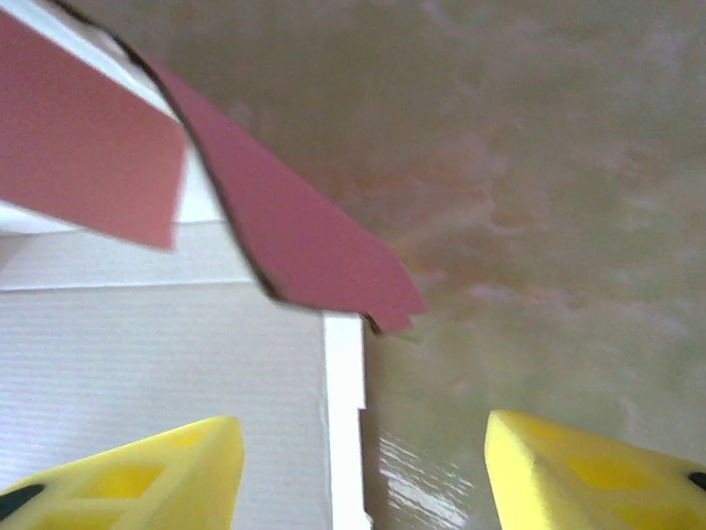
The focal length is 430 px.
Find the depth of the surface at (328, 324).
Roughly 0.174 metres.
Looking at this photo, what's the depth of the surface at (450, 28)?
Roughly 0.160 metres.
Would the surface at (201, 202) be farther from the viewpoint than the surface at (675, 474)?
Yep.
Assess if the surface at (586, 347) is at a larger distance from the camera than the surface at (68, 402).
Nope.
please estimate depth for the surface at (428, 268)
Roughly 0.164 metres.
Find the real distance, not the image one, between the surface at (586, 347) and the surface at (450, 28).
Roughly 0.127 metres.
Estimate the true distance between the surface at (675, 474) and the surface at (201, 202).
Roughly 0.179 metres.
